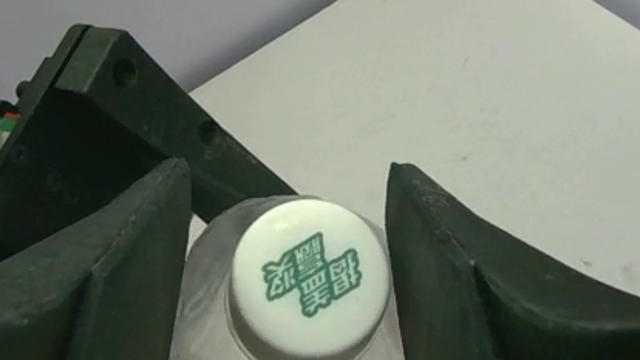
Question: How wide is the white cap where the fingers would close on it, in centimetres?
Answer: About 2.9 cm, judging by the image.

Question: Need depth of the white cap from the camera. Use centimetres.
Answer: 12.2 cm from the camera.

